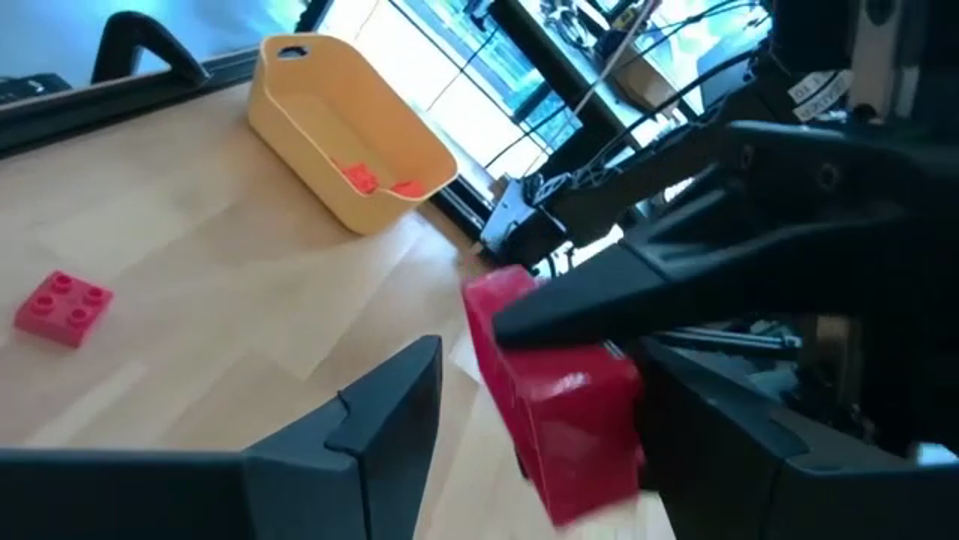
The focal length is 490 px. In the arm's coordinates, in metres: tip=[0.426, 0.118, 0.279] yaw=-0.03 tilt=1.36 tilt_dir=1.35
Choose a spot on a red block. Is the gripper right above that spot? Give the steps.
Red block: at (555, 398)
Going straight down, the gripper lands at: (528, 359)
Offset right in the picture ≈ -0.002 m
Offset up in the picture ≈ -0.018 m
Picture right, in the arm's axes = (cos(yaw), sin(yaw)) = (cos(-0.03), sin(-0.03)) = (1.000, -0.030)
Picture up, in the arm's axes = (-sin(yaw), cos(yaw)) = (0.030, 1.000)
Move = offset right × picture right + offset up × picture up = -0.002 × (1.000, -0.030) + (-0.018) × (0.030, 1.000) = (-0.003, -0.018) m
New position = tip + move = (0.426, 0.118) + (-0.003, -0.018) = (0.423, 0.100) m
Length of the move = √((-0.003)² + (-0.018)²) = 0.018 m
Lined up (within 0.02 m)? 0.018 < 0.02, so yes
